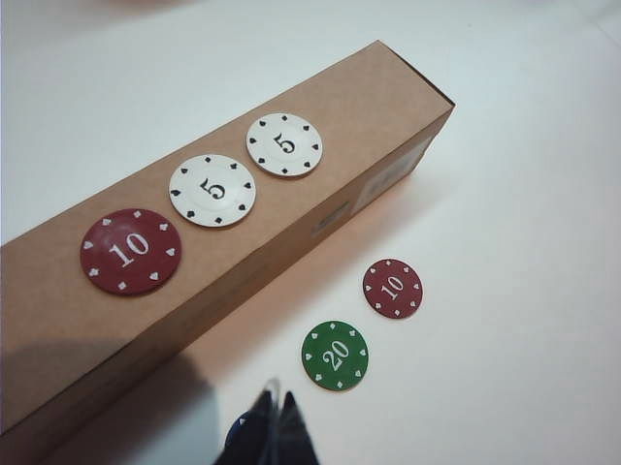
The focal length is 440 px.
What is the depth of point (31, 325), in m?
0.17
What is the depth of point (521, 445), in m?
0.25
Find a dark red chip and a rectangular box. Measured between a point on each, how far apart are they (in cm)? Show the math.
Dark red chip: at (130, 251), depth ~ 18.2 cm
Rectangular box: at (79, 343), depth ~ 16.6 cm
Offset across the image ~ 3.6 cm
Depth offset = 18.2 - 16.6 = 1.6 cm
Distance = sqrt(offset across the image**2 + depth offset**2) = sqrt(3.6**2 + 1.6**2) = 3.9 cm
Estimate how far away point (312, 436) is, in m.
0.23
